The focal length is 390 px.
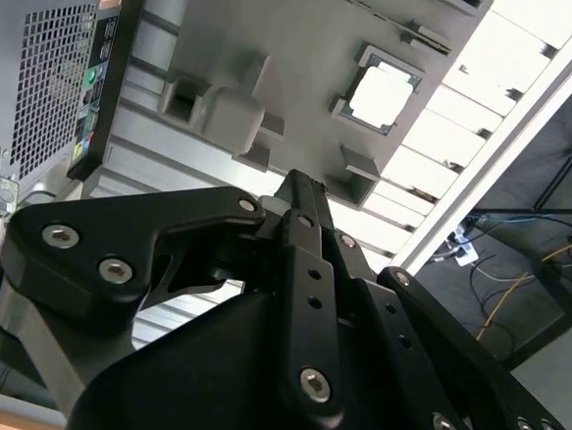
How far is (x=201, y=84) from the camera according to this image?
0.329m

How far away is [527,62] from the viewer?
33.0 centimetres

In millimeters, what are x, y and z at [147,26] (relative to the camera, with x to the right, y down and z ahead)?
(-115, -157, 318)

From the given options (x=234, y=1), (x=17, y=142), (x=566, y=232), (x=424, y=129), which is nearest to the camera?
(x=17, y=142)

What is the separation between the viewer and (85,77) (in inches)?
11.28

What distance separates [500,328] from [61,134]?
187.5 centimetres

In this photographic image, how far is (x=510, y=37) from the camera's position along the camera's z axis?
1.051 ft

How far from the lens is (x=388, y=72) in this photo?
1.036ft

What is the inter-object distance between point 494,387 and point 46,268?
96mm

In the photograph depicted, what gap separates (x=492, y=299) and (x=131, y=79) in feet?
5.484

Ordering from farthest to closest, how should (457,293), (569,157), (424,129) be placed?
(457,293) > (569,157) > (424,129)

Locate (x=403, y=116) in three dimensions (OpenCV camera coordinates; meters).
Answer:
(0.105, -0.088, 0.349)

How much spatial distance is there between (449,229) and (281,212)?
13.27 inches

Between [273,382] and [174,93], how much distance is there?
11.68 inches

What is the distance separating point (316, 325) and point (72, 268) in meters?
0.046

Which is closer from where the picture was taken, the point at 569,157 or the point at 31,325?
the point at 31,325

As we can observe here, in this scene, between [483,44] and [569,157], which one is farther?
[569,157]

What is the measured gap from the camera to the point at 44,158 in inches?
10.89

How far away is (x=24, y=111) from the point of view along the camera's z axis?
0.725 ft

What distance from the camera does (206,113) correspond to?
0.212 m

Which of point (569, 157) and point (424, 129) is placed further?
point (569, 157)

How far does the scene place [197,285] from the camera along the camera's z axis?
0.108 meters

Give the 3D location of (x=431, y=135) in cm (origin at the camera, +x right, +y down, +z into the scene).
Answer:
(13.6, -7.4, 36.5)
